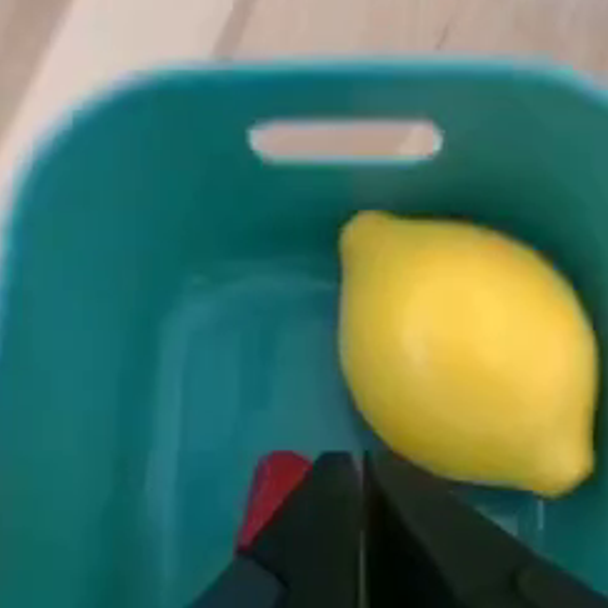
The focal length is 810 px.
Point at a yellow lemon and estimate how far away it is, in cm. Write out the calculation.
Position in the image: (469, 364)
Endpoints: (341, 345), (595, 363)
Size in the image = √((595 - 341)² + (363 - 345)²) = 255 px
Physical size ≈ 4.3 cm
Depth = focal length · physical size / size in the image = 810 · 4.3 / 255 = 13.7 cm
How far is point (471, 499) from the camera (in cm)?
16.0
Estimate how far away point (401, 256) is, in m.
0.14
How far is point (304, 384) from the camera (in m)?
0.17
